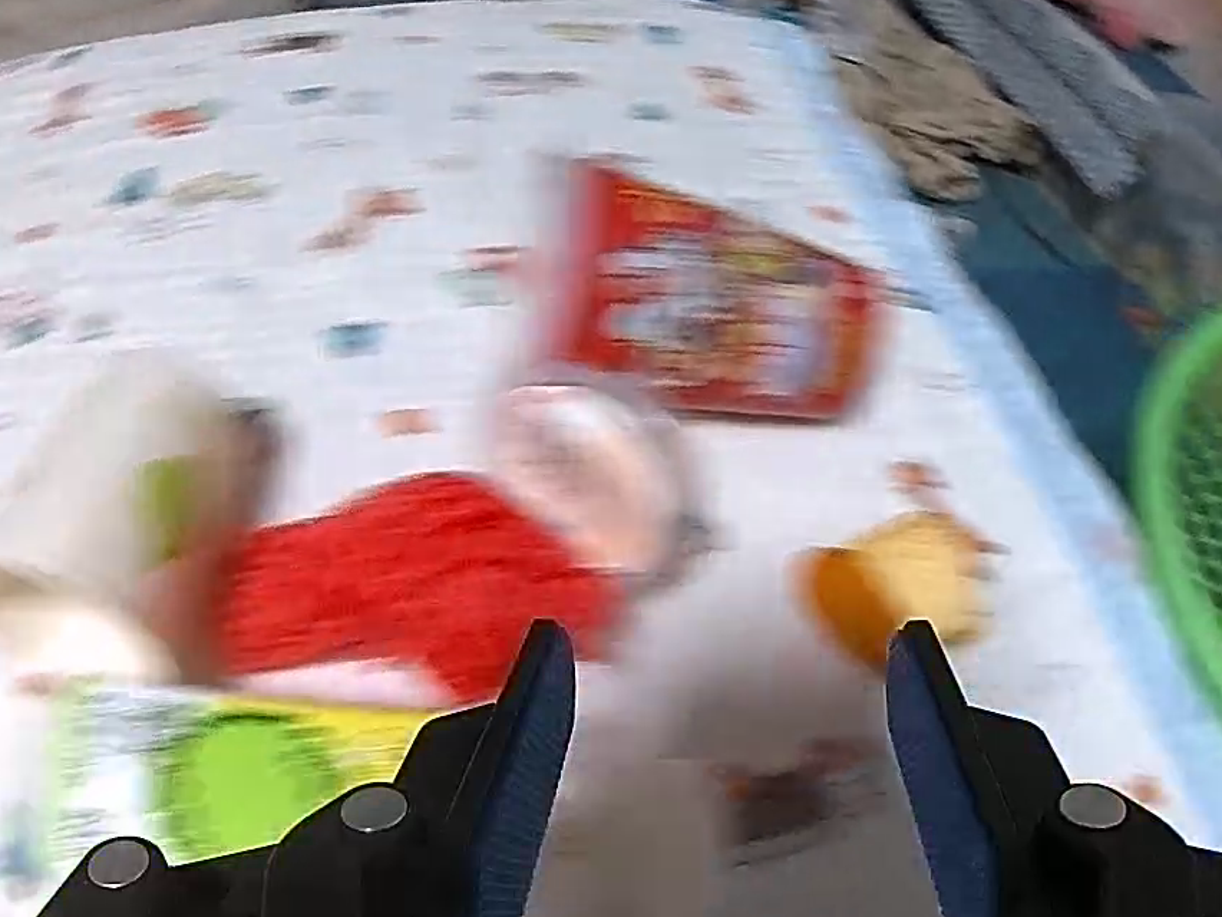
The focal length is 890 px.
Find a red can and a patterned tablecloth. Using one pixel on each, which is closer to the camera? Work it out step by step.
Red can: at (712, 307), depth ≈ 25.9 cm
Patterned tablecloth: at (152, 191), depth ≈ 32.8 cm
Comparison: 25.9 < 32.8
Closer: red can
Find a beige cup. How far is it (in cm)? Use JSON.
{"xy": [82, 505], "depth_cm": 16.8}
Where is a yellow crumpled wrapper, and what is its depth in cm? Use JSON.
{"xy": [898, 591], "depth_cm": 25.4}
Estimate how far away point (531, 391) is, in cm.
23.3
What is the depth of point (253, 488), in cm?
25.0
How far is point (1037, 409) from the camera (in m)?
0.34
